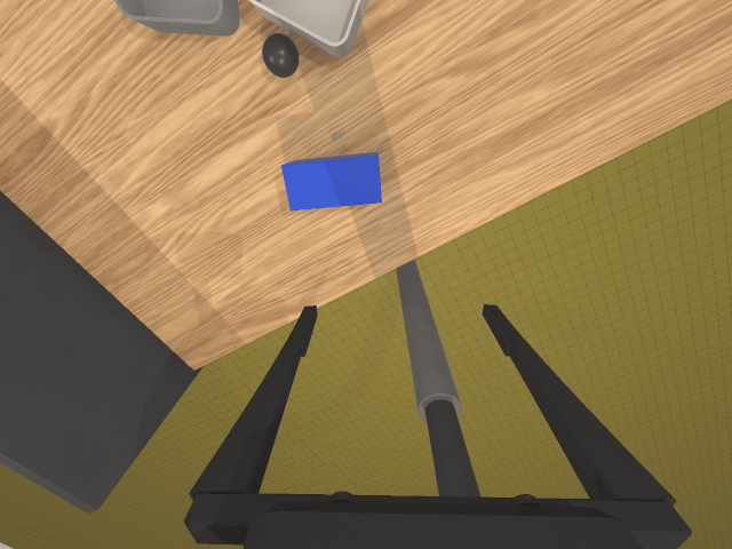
depth to the ball @ (280, 55):
33.3 cm
closer to viewer the point at (725, 154) vs the block @ (333, 181):
the block @ (333, 181)
farther object (the point at (625, 20) | the point at (47, 197)):
the point at (47, 197)
camera range to the point at (271, 38):
33.0 cm
the point at (8, 368) distance from lens:
37.4 cm
the point at (697, 77) depth value:
36.5 cm
